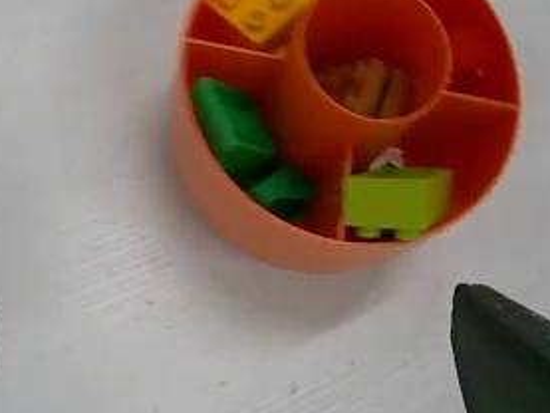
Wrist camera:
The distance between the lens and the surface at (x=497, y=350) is 12.6 centimetres.
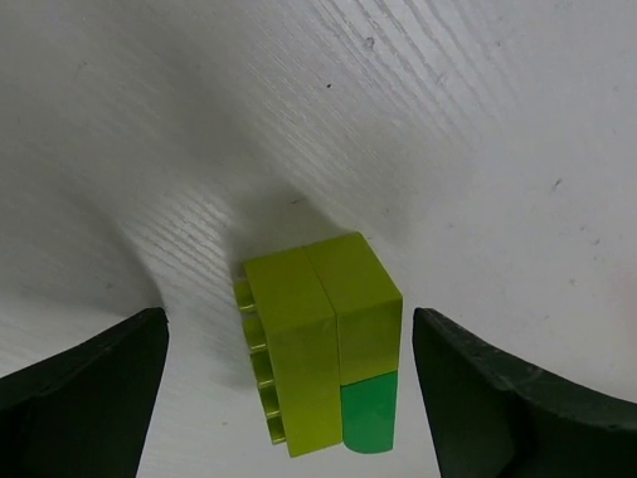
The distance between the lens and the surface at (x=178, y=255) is 13.9 centimetres.
